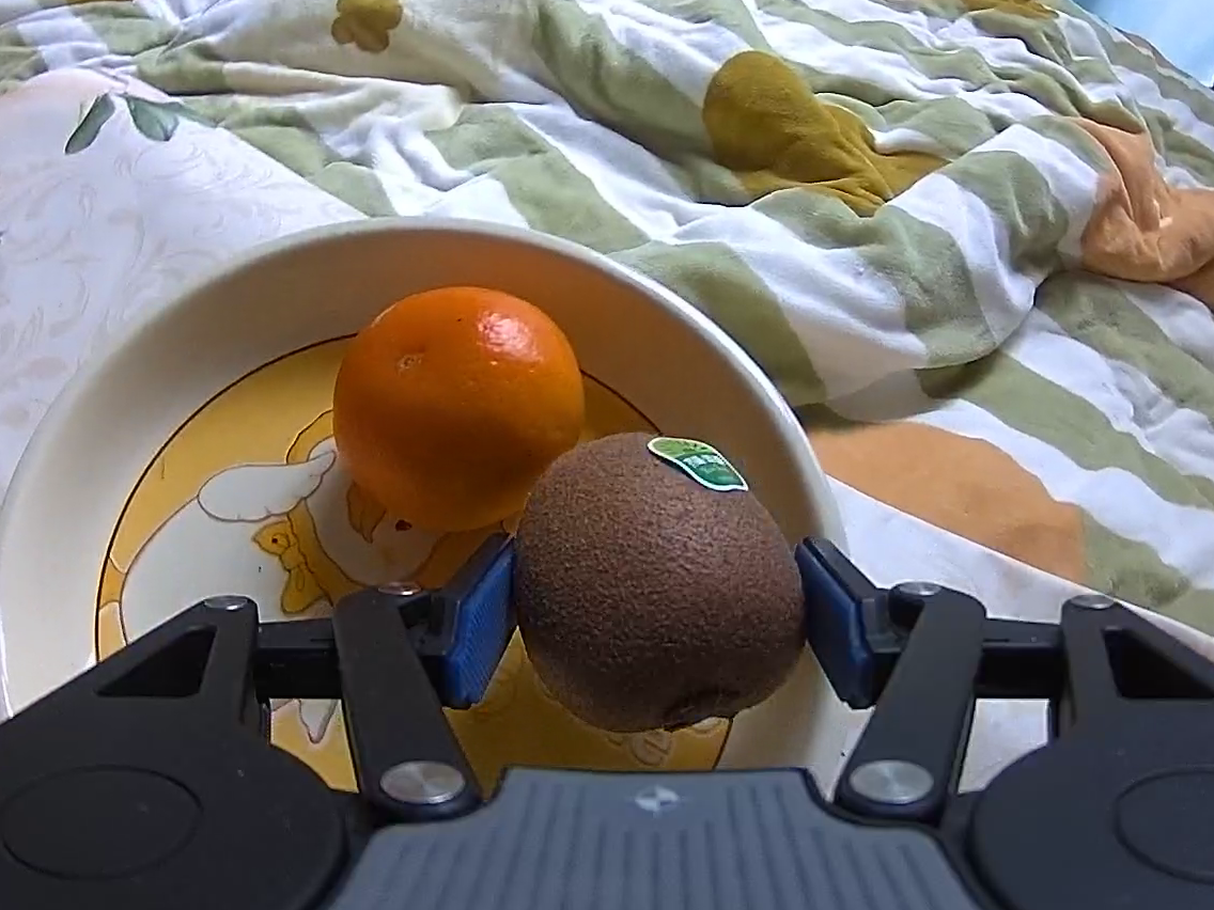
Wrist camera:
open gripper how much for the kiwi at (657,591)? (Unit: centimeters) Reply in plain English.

roughly 4 cm

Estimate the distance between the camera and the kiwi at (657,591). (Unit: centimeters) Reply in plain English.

I'd say 11 cm.

